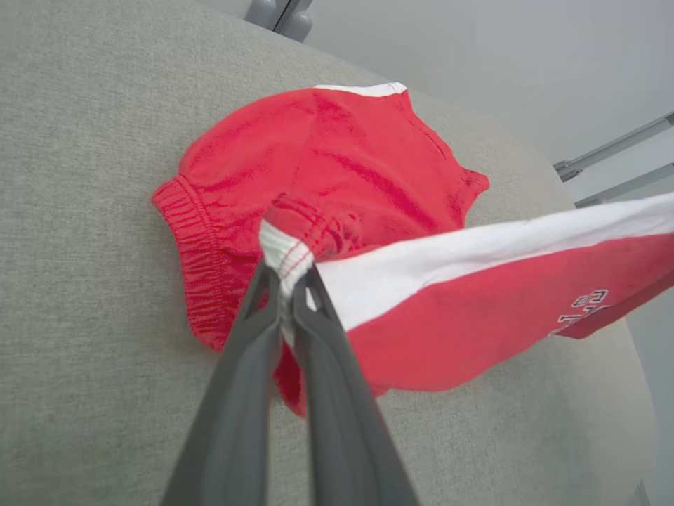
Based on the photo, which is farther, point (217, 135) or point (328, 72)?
point (328, 72)

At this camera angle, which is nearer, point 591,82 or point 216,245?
point 216,245

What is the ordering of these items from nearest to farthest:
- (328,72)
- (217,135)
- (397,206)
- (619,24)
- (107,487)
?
(107,487) < (217,135) < (397,206) < (328,72) < (619,24)

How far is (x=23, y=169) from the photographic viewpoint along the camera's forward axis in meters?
0.135

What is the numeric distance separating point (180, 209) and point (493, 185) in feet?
1.108

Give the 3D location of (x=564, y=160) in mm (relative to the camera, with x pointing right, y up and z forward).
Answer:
(687, 281, 1098)

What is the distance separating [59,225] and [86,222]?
0.036 ft

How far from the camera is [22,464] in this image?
0.108 metres

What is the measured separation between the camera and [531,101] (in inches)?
32.72

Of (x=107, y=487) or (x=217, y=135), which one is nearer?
(x=107, y=487)

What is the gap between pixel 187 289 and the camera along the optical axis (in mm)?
155

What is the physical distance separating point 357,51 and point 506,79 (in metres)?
0.347

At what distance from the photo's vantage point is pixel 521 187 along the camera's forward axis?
1.410 ft

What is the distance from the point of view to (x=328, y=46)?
59.7cm

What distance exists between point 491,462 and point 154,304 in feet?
0.801

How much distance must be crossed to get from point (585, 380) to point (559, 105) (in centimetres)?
74.9

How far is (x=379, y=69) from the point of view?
0.666 m

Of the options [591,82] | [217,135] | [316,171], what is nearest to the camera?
[217,135]

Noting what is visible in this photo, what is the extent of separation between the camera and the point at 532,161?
0.494m

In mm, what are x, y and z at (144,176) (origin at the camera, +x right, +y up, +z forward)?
(-100, 40, 166)

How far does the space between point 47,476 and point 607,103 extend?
3.889 ft

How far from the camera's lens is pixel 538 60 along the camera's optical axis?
718mm

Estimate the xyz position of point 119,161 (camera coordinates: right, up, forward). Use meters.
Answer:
(-0.111, 0.047, 0.161)
